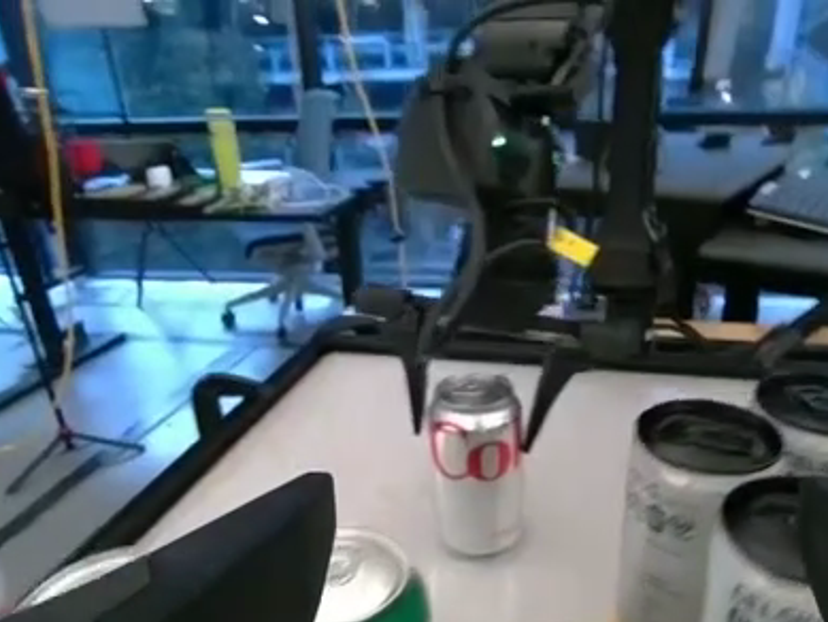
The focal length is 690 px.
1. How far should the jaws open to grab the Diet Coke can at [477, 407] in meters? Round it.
0.06 m
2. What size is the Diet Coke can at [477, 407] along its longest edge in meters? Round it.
0.13 m
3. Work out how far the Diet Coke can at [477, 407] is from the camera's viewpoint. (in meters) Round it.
0.45 m
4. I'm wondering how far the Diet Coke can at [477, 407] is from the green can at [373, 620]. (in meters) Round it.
0.24 m
